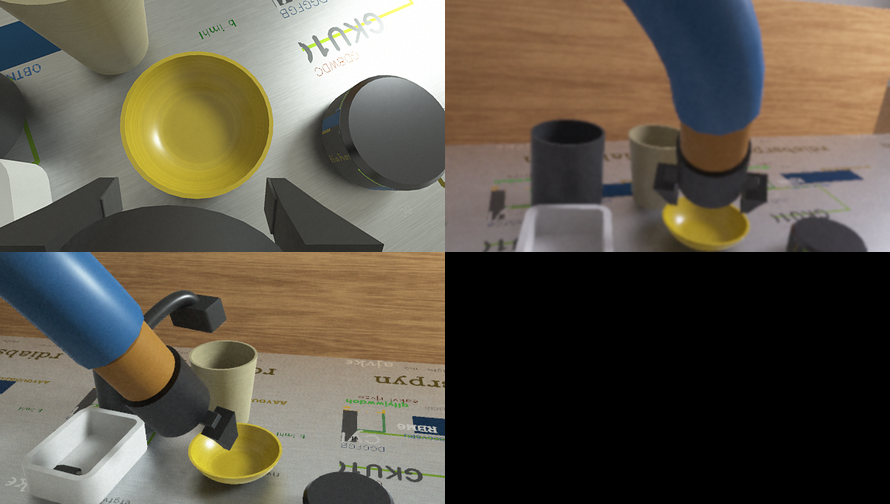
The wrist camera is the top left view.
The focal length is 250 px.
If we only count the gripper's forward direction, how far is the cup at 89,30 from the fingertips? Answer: For the fingertips to be even with the cup at 89,30, the arm must advance 50mm.
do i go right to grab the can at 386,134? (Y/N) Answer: Y
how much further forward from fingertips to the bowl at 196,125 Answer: The remaining forward travel before the fingers are even with the bowl at 196,125 is 88mm.
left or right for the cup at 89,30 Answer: In the photo, the cup at 89,30 is found to the left of the gripper.
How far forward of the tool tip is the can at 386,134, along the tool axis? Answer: To be level with the can at 386,134, the gripper must still advance 62mm.
